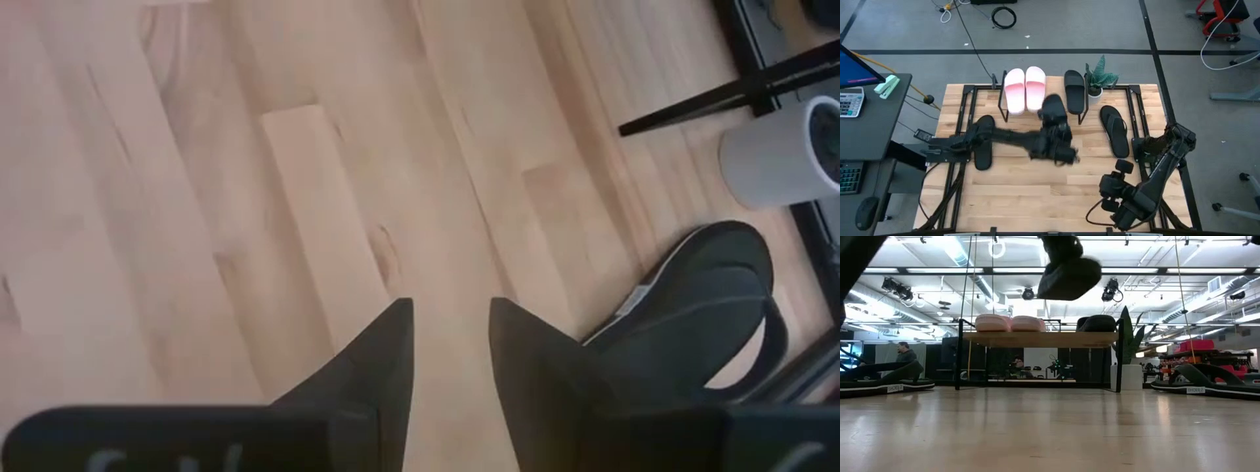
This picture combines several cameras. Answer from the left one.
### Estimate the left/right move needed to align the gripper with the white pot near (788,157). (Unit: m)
Right: 0.328 metres

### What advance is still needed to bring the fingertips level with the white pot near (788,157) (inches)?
11.5 inches

